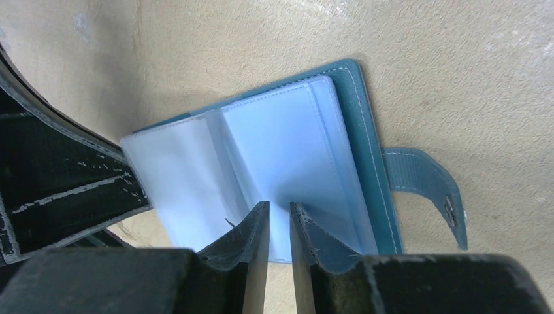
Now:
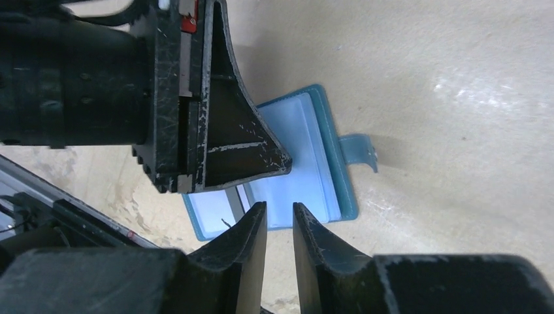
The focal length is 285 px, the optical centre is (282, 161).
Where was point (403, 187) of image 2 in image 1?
[487, 234]
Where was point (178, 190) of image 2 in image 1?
moved
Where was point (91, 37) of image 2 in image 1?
moved
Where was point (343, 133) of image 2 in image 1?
[392, 144]
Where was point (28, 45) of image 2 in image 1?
moved
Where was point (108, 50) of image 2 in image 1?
out of view
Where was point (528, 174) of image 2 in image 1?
out of view
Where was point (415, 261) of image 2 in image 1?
on the gripper
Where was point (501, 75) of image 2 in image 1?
out of view
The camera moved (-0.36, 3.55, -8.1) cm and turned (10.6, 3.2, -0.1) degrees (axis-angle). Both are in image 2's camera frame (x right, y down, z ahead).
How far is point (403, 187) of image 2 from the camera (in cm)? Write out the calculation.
Same point in image 1: (487, 234)
Lens distortion: small
Without the rotation = (487, 234) rotated by (-10.6, -3.2, 0.1) degrees = (476, 290)
Parallax in y = 290 - 187 = 103 px
Pixels from centre = 290 - 161 = 129 px
Depth = (focal length · move down - pixels from centre · move ahead) / parallax = (285 · 3.55 - 129 · (-8.1)) / 103 = (1011.75 - (-1044.9)) / 103 = 2056.65 / 103 = 20.0 cm
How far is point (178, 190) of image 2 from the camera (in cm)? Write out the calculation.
Same point in image 1: it moved, so can't triangulate
Depth ≈ 13.3 cm
